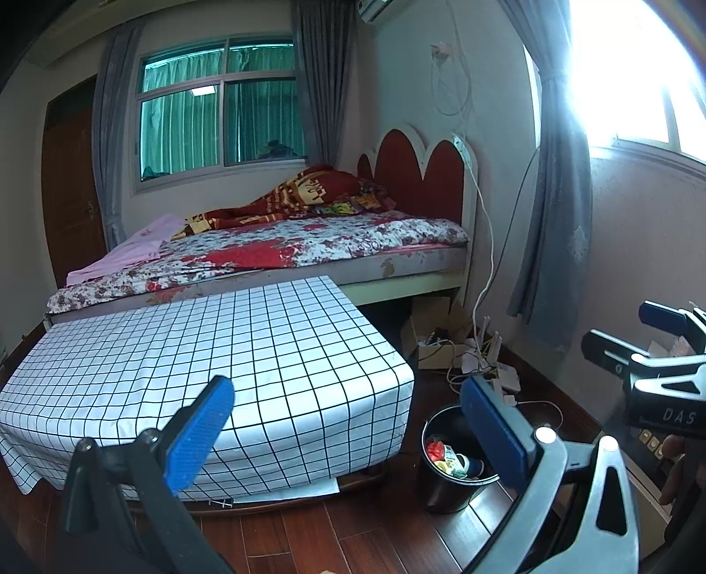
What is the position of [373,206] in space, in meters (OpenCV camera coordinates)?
(0.188, -0.603, 1.650)

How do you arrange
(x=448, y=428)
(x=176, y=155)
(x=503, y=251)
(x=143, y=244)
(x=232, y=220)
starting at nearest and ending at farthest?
(x=448, y=428), (x=503, y=251), (x=143, y=244), (x=232, y=220), (x=176, y=155)

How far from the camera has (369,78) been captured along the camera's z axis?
1685 mm

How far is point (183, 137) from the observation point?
5.615 feet

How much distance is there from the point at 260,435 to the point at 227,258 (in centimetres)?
67.8

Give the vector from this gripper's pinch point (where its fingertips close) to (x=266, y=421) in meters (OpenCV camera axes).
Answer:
(-0.116, 0.145, 0.233)

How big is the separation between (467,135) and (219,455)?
144.7 centimetres

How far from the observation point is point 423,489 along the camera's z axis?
525 millimetres

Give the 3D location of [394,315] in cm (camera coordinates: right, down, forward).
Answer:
(26.0, 7.1, 138.7)

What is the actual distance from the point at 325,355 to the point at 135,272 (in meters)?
0.793

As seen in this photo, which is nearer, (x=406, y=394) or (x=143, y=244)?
(x=406, y=394)

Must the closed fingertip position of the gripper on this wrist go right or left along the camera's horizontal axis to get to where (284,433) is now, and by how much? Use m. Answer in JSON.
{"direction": "left", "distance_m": 0.092}

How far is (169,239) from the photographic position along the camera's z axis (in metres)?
1.327

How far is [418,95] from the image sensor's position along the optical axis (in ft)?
4.028

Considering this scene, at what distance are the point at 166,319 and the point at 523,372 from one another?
1318 millimetres

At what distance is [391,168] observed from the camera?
164.6cm

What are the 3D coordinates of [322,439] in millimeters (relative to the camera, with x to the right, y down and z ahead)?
(-37, 237, 419)

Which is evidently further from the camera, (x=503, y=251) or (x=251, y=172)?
(x=251, y=172)

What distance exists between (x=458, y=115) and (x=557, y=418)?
1.408 metres

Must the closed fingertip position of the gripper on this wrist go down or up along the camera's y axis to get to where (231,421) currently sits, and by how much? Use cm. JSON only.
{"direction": "down", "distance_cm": 14.6}

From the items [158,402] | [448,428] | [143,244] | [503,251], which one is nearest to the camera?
[158,402]

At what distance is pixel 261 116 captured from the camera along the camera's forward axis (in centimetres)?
191.2

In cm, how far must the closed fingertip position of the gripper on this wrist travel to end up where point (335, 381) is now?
31.1

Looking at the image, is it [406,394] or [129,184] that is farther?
[129,184]

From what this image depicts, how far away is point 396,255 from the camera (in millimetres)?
1023

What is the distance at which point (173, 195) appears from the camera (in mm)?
1807

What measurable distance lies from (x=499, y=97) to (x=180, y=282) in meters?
1.444
